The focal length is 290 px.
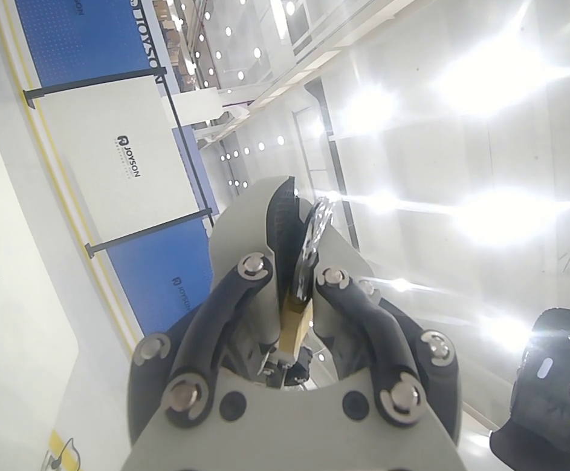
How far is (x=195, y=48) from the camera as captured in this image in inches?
241.37

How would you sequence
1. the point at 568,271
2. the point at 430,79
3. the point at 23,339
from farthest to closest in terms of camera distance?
1. the point at 430,79
2. the point at 568,271
3. the point at 23,339

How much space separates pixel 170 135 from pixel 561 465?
10.246ft

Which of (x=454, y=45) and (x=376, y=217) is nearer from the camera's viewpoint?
(x=454, y=45)

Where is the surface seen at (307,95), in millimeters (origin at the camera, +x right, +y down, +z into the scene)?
(429, -2713, 5355)

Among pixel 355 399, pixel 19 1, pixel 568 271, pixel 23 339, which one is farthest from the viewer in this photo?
pixel 568 271

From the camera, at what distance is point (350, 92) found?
4529mm

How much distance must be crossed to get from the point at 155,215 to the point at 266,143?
4.61 m

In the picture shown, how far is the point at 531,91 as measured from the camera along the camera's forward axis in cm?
257.9

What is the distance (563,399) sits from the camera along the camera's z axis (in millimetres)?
404

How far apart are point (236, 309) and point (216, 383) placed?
0.066 feet

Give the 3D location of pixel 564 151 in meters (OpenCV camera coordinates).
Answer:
(2.797, -0.822, 2.536)

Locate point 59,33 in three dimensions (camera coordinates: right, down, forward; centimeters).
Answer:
(-196.2, -172.6, 230.2)

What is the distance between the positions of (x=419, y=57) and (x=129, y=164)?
3680 millimetres

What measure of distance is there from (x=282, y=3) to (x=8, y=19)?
3911 millimetres

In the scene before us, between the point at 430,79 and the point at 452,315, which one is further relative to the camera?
the point at 452,315

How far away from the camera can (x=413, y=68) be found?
3.53m

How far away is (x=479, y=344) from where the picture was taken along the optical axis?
4.35 meters

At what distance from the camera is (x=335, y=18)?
12.702 ft

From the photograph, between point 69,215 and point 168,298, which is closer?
point 69,215

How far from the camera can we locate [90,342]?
2.27 m

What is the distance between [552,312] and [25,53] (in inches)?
142.63

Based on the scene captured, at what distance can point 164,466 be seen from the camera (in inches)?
2.27
